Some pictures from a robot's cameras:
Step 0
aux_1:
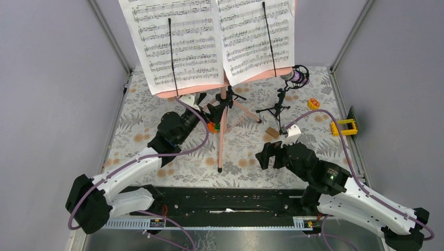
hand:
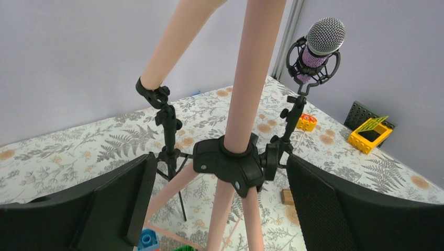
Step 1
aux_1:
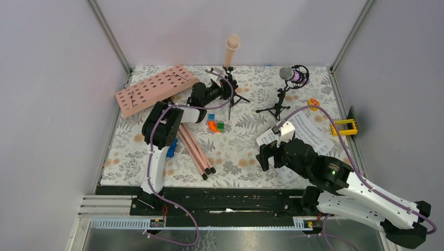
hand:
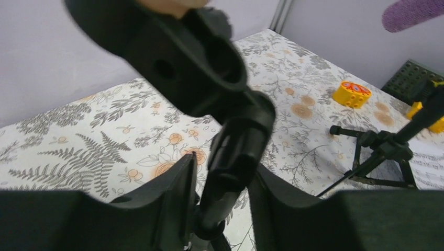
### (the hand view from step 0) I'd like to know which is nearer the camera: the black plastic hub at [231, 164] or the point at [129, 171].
point at [129, 171]

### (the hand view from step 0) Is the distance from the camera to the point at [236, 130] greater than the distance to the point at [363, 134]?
No.

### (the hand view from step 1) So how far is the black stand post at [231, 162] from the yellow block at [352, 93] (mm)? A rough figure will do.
441

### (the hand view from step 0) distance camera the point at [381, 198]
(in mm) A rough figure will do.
72

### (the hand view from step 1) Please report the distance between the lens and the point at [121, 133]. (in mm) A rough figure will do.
296

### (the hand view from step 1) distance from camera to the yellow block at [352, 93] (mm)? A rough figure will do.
427

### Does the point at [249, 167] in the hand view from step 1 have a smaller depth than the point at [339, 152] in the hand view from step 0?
Yes.

